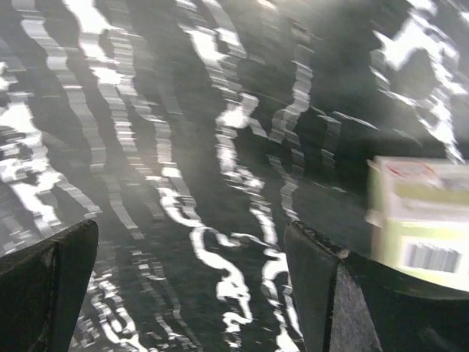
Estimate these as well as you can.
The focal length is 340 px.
Q1. Tell me the sideways offset of the compartmented box at [450, 216] relative to the end effector.
A1. 9.5 centimeters right

Q2. From where this photo was taken, how far away is the compartmented box at [450, 216]?
A2. 11.9 centimeters

